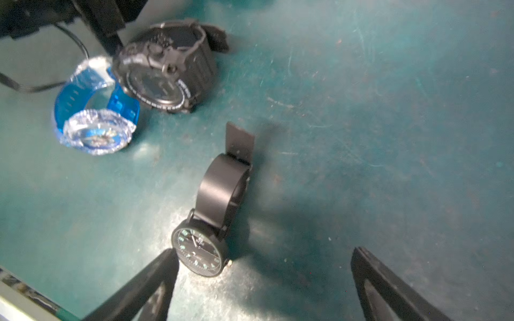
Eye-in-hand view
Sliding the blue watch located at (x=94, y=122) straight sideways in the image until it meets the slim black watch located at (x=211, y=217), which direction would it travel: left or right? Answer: right
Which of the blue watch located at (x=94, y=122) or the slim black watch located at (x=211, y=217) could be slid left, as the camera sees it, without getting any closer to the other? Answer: the blue watch
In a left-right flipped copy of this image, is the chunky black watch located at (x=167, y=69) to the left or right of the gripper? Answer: right
